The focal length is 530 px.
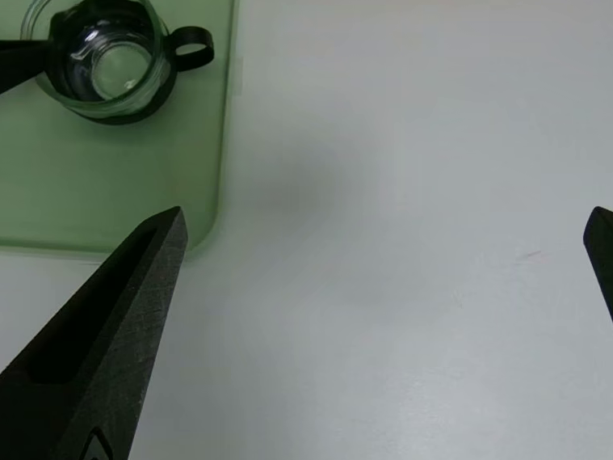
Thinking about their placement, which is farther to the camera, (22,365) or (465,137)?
(465,137)

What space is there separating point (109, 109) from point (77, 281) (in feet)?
0.357

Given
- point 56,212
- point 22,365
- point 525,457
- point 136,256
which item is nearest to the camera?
point 22,365

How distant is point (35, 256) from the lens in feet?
1.097

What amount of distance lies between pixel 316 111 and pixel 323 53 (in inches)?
1.52

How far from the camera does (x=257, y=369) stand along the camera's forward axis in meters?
0.324

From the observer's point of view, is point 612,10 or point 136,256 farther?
point 612,10

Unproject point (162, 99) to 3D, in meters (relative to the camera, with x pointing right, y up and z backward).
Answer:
(-0.087, 0.079, -0.326)

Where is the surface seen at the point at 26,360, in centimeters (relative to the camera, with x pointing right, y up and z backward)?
(-4.0, -1.9, -7.7)

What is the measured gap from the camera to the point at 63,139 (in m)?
0.341

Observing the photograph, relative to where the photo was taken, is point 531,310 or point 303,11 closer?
point 531,310

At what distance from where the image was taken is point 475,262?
328mm

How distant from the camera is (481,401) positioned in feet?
1.044

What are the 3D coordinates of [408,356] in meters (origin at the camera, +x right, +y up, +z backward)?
(0.064, -0.079, -0.323)

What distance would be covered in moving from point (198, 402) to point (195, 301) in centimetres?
6.1

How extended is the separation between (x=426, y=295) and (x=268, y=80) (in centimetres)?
17.1

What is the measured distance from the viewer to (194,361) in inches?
12.82

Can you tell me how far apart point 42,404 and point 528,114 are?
1.110 ft

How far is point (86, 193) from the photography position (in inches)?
13.29

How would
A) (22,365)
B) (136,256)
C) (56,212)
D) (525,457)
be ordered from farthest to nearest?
(56,212) → (525,457) → (136,256) → (22,365)

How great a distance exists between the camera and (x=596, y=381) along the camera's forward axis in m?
0.318

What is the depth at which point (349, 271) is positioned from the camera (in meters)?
0.329

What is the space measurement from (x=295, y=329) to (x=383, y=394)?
68 millimetres
